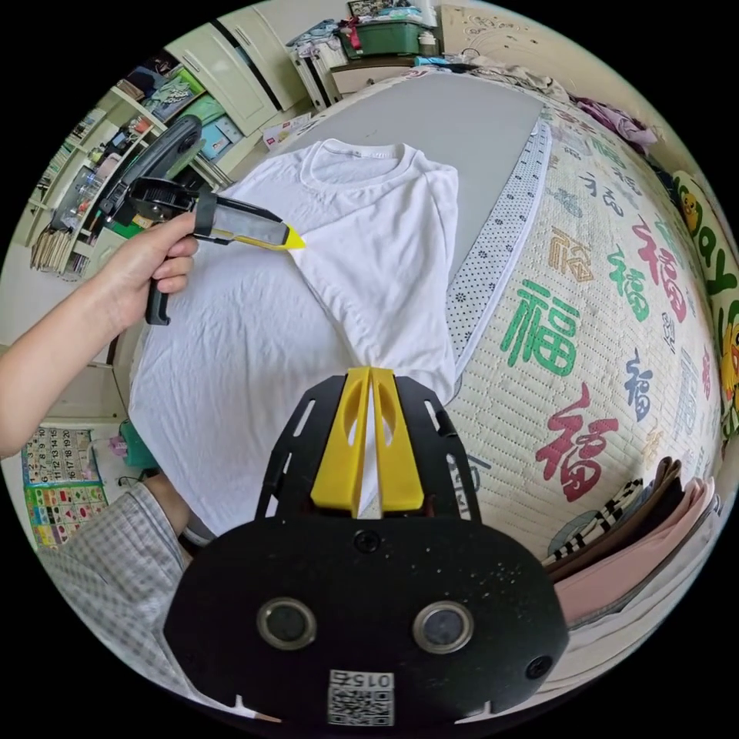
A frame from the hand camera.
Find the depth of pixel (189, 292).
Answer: 34.4 cm
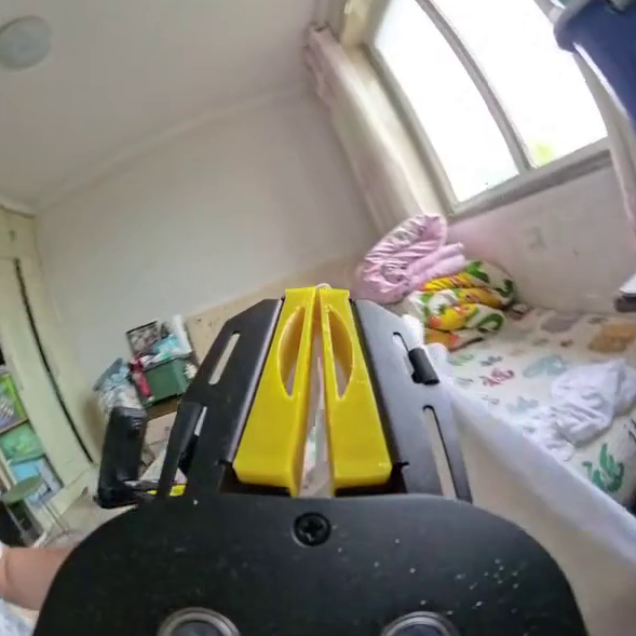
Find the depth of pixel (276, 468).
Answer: 6.4 cm
